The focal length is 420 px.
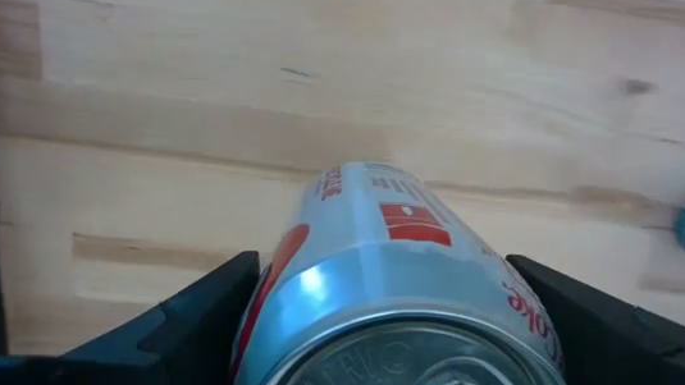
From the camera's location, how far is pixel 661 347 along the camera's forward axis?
0.061 meters

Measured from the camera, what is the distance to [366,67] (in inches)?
9.14

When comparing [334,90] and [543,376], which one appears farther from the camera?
[334,90]

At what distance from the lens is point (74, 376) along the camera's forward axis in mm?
41

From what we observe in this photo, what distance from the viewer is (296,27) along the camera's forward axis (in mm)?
225

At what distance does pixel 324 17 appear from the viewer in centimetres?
22.5

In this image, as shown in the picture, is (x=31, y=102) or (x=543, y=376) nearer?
(x=543, y=376)

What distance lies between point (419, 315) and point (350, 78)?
0.192m

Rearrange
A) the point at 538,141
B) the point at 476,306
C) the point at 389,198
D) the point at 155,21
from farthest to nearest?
1. the point at 538,141
2. the point at 155,21
3. the point at 389,198
4. the point at 476,306

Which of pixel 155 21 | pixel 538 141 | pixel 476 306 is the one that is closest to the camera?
pixel 476 306

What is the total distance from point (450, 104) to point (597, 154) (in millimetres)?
97

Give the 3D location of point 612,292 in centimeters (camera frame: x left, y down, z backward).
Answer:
(-18.3, 6.8, -27.5)

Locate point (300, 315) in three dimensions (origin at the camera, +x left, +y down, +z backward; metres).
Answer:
(0.007, 0.019, -0.065)

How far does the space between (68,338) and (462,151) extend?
282mm

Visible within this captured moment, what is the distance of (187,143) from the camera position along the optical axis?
240 mm

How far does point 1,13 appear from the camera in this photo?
0.718 ft

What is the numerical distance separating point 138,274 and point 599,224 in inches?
11.61

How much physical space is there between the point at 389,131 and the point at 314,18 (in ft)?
0.244

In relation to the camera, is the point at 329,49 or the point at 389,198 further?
the point at 329,49

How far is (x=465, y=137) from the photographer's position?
0.244m

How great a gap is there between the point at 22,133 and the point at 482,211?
10.78 inches

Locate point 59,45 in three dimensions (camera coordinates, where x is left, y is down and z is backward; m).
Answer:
(0.153, -0.080, -0.224)

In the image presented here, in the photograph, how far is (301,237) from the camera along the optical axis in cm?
9.0
